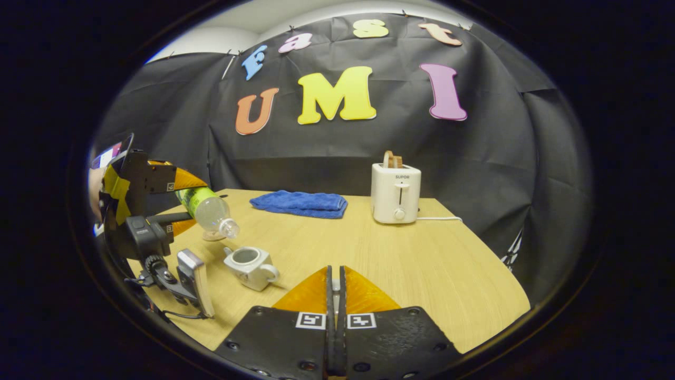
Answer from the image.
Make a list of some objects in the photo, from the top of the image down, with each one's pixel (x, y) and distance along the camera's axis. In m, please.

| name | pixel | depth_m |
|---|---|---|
| yellow letter | [352, 86] | 0.569 |
| orange letter | [243, 126] | 0.778 |
| white toaster | [395, 192] | 0.411 |
| blue towel | [318, 205] | 0.541 |
| white ceramic mug | [253, 267] | 0.185 |

